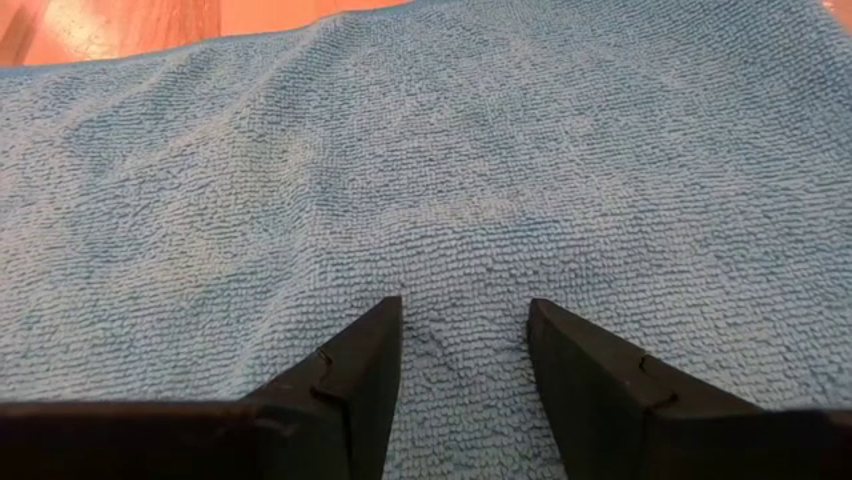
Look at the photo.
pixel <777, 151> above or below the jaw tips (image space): above
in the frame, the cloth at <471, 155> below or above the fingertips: above
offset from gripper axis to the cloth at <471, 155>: 0.3 cm right; 3.4 cm up
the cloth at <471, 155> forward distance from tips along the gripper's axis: 3.6 cm
